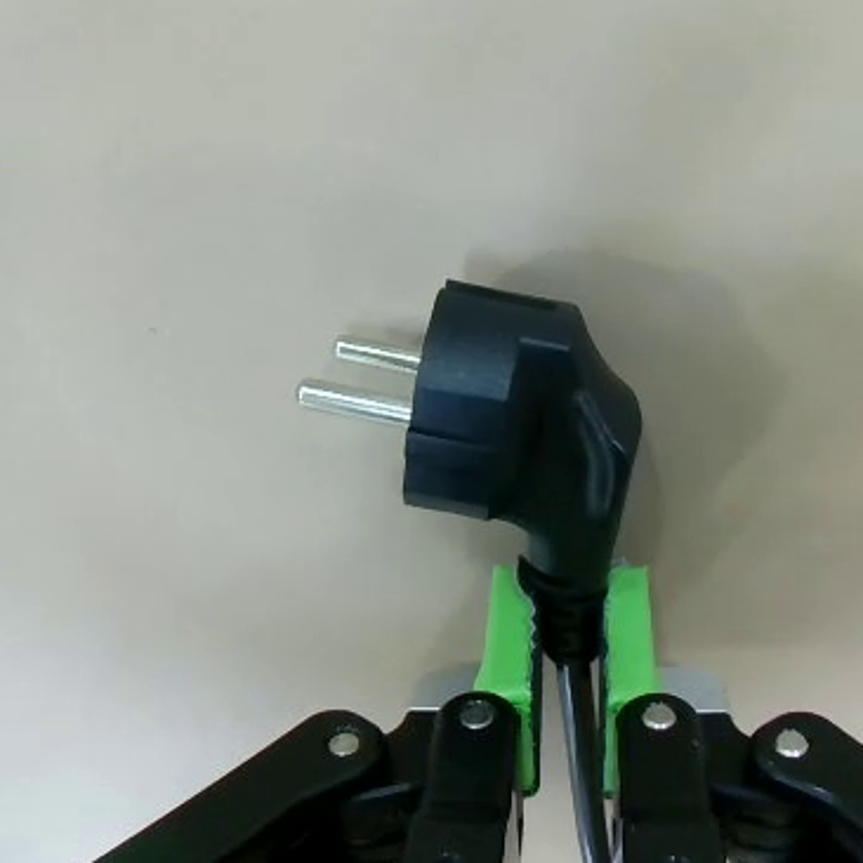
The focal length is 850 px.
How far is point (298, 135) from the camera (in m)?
0.14
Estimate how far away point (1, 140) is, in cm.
14.6
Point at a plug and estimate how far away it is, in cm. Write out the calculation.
Pixel: (522, 425)
Edge pixels: (452, 513), (606, 363)
Apparent span = √((606 - 452)² + (513 - 363)²) = 215 px
Actual span ≈ 3.0 cm
Depth = focal length · actual span / apparent span = 850 · 3.0 / 215 = 11.9 cm
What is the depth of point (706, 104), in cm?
13.4
